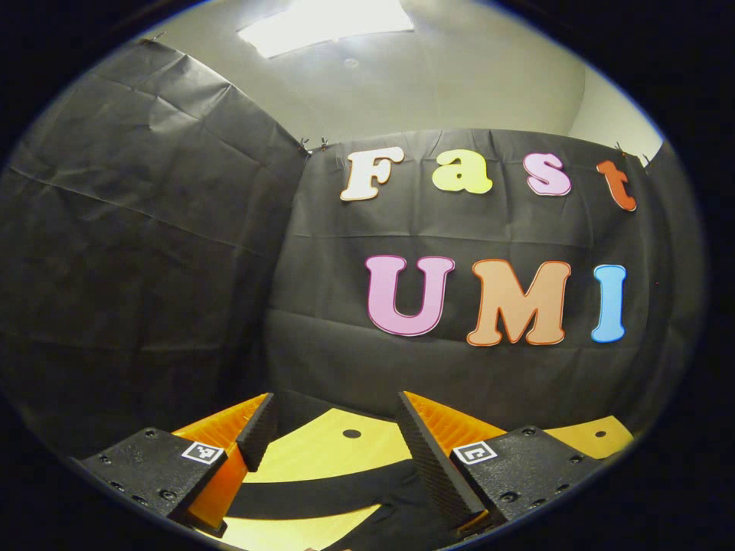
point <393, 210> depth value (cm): 88.8
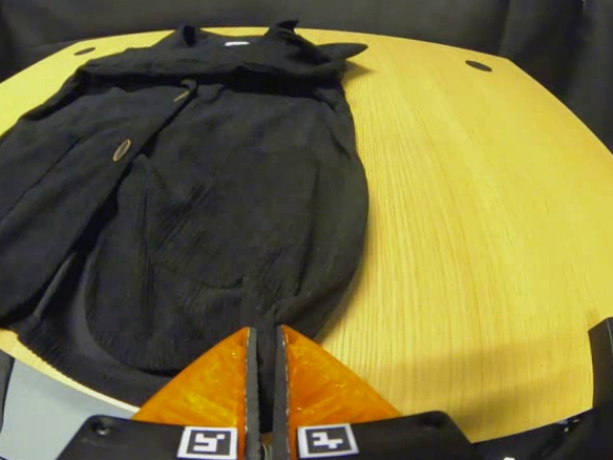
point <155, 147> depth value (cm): 23.8
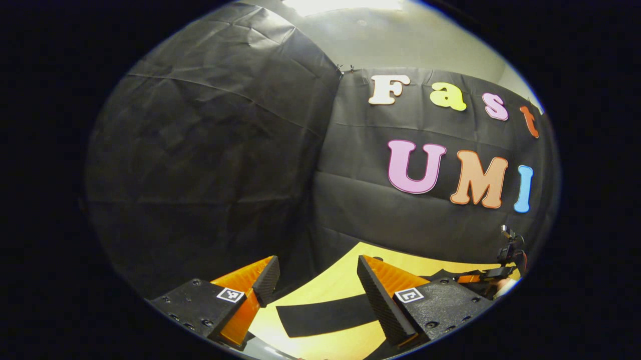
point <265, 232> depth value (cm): 62.9
